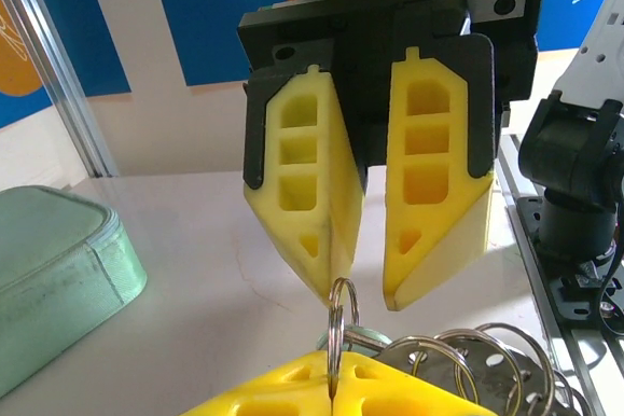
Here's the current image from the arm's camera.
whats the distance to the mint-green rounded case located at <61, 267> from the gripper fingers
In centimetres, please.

38

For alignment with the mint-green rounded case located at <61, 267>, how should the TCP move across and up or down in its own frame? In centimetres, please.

left 24 and down 13

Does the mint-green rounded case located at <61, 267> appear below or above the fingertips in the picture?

above

